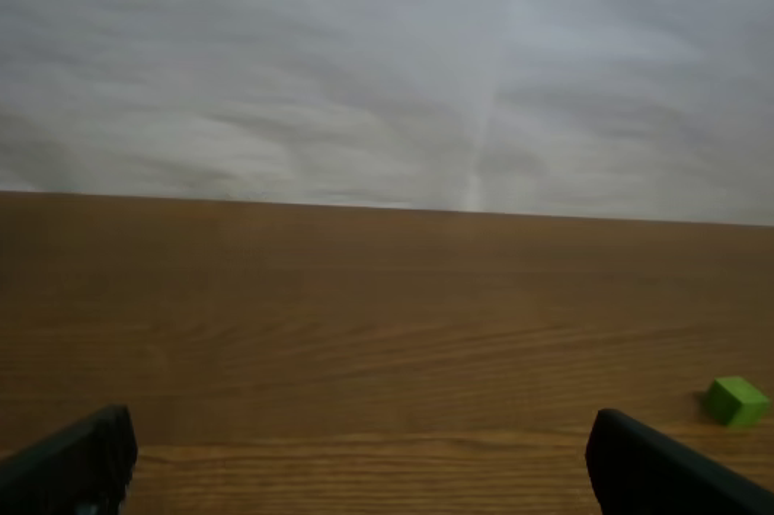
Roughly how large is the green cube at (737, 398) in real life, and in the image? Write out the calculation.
Physical size ≈ 4.1 cm
Opposite edges: (717, 424), (750, 383)
Apparent size = √((750 - 717)² + (424 - 383)²) = 53 px
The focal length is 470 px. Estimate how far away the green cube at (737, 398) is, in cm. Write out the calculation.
Distance = focal length · physical size / apparent size = 470 · 4.1 / 53 = 36.4 cm
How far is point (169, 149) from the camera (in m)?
0.588
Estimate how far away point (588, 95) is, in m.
0.615
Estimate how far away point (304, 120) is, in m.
0.589
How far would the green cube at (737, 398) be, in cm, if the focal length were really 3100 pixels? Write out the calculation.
Distance = focal length · physical size / apparent size = 3100 · 4.1 / 53 = 239.8 cm
